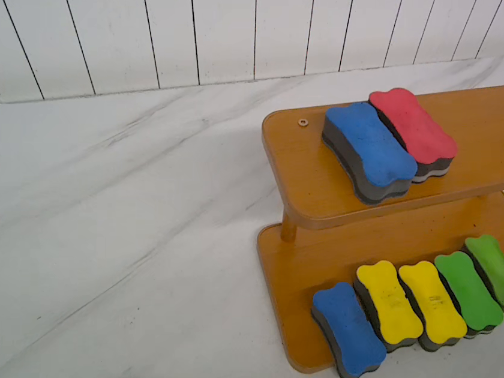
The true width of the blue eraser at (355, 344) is 0.036 m.
